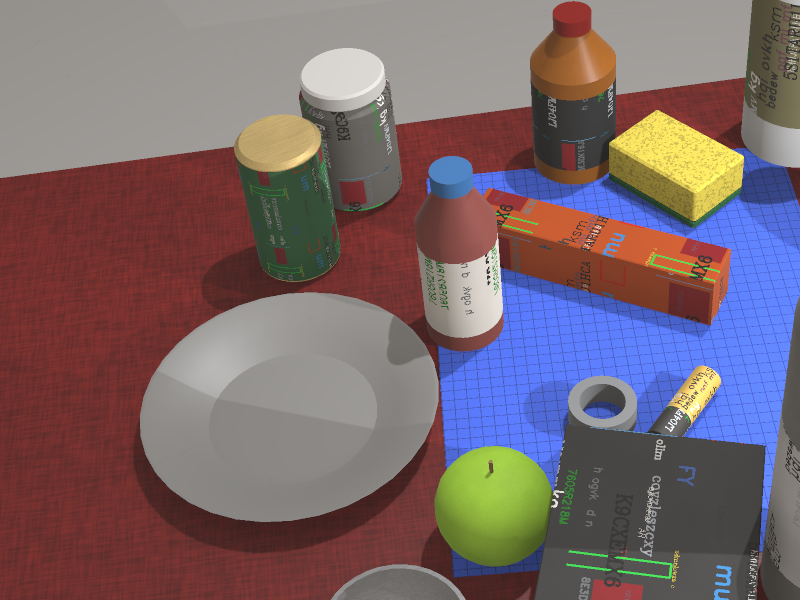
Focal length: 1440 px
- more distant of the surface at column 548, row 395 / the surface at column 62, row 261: the surface at column 62, row 261
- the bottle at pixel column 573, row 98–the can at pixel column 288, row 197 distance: 23.9 centimetres
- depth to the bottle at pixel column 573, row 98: 112.7 centimetres
